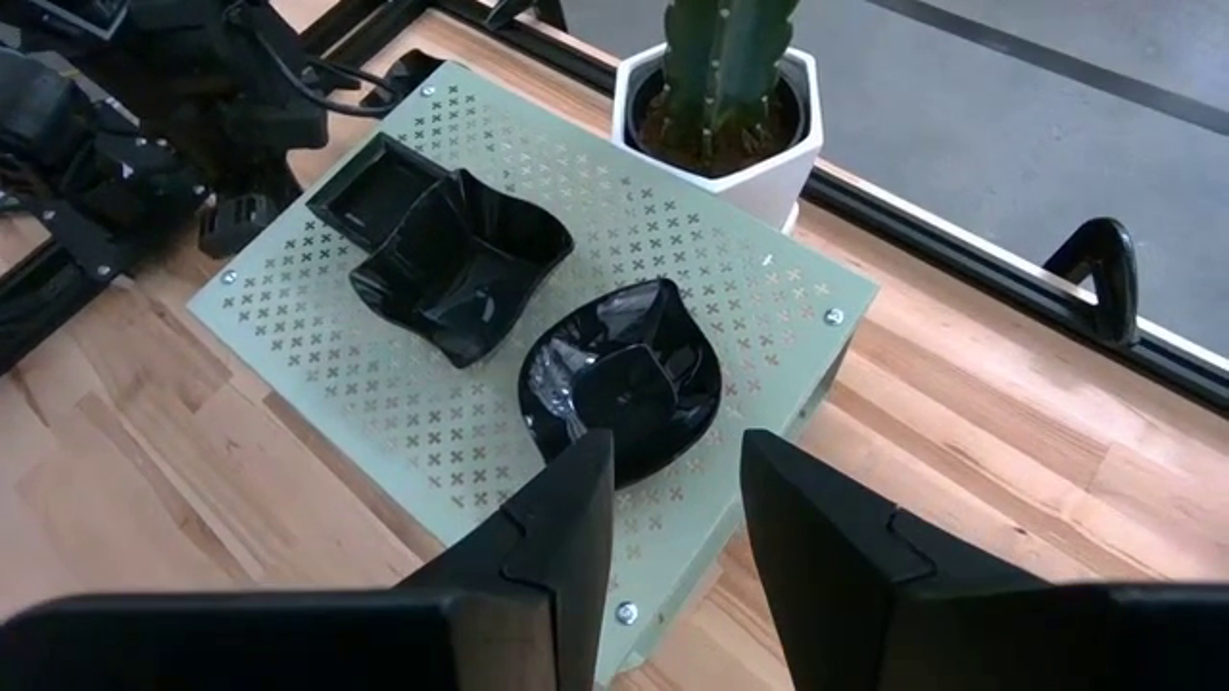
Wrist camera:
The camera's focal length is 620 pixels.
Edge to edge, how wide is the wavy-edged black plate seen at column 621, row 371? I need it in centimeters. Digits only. 8.9
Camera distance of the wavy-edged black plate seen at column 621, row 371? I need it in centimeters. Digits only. 28.3
